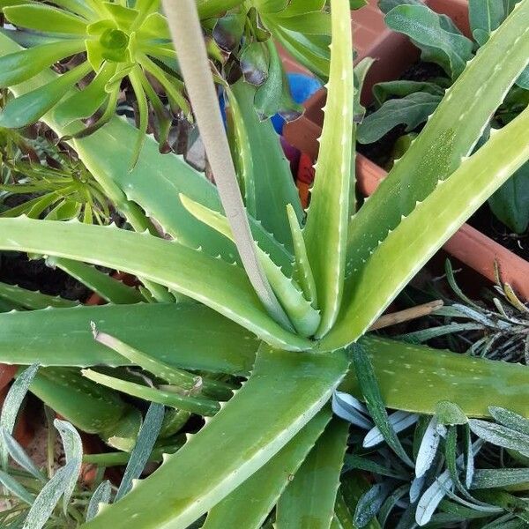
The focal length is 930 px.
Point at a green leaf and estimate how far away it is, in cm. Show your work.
Position in the image: (263, 166)
Edge pixels: (236, 83), (287, 249)
Size in the image = √((287 - 236)² + (249 - 83)²) = 174 px
Real size ≈ 18.2 cm
Distance from the camera = focal length · real size / size in the image = 930 · 18.2 / 174 = 97.3 cm
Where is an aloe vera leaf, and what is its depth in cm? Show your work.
Position in the image: (231, 442)
Edge pixels: (86, 528), (340, 353)
Size in the image = √((340 - 86)² + (528 - 353)²) = 308 px
Real size ≈ 25.4 cm
Distance from the camera = focal length · real size / size in the image = 930 · 25.4 / 308 = 76.7 cm
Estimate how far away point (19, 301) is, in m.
1.004
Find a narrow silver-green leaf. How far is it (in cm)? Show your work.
Position in the image: (142, 449)
Edge pixels: (115, 502), (160, 404)
Size in the image = √((160 - 115)² + (502 - 404)²) = 108 px
Real size ≈ 10.3 cm
Distance from the camera = focal length · real size / size in the image = 930 · 10.3 / 108 = 88.7 cm
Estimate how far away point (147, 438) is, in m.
0.894
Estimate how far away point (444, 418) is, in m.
0.792
